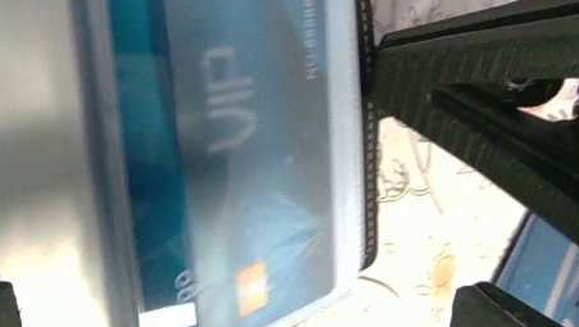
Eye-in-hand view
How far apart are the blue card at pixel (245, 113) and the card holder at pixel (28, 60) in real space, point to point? around 44 mm
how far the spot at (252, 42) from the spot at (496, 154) around 70 mm
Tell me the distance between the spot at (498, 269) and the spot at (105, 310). around 169 mm
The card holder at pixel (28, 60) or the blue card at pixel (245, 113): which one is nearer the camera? the card holder
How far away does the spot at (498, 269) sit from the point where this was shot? around 233 mm
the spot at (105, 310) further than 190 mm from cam no
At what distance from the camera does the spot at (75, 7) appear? around 96 mm
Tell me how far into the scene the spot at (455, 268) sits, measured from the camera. around 211 mm
